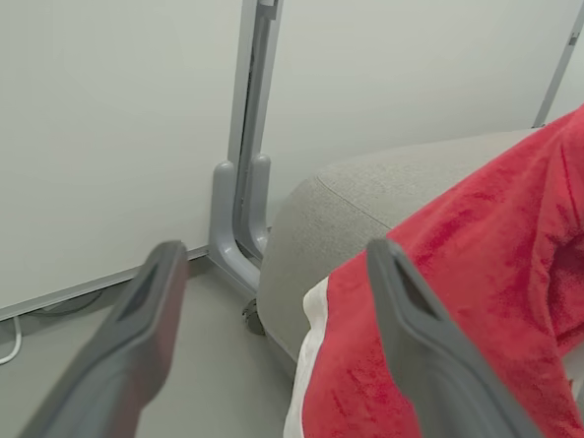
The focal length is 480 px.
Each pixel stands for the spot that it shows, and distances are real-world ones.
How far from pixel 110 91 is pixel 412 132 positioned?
0.703 metres

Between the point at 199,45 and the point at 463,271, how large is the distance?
58.6 cm

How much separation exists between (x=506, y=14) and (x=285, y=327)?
0.927 m

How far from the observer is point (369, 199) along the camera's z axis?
0.519 m

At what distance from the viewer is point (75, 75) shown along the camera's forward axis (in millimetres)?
580

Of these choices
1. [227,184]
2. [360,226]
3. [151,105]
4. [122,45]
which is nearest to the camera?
[360,226]

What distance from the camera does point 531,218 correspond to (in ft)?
0.583

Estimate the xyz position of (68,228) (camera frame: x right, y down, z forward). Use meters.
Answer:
(-0.311, 0.014, 0.666)

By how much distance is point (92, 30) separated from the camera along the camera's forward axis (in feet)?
1.865

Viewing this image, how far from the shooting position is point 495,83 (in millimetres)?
1215

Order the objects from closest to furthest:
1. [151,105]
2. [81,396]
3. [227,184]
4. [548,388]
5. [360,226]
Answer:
[81,396]
[548,388]
[360,226]
[151,105]
[227,184]

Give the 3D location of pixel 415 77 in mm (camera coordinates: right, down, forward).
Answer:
(261, -299, 1008)

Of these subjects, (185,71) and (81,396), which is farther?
(185,71)

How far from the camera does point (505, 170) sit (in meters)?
0.194

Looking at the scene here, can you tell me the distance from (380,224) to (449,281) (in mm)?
298

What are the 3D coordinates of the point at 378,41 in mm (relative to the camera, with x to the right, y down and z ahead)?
(163, -331, 894)

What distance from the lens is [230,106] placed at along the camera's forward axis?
0.756 metres

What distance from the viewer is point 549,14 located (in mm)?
1205

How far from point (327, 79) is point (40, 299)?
59.0 cm

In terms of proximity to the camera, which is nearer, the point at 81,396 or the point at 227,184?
the point at 81,396

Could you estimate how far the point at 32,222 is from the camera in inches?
24.71

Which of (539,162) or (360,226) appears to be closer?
(539,162)

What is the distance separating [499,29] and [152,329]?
1236 millimetres
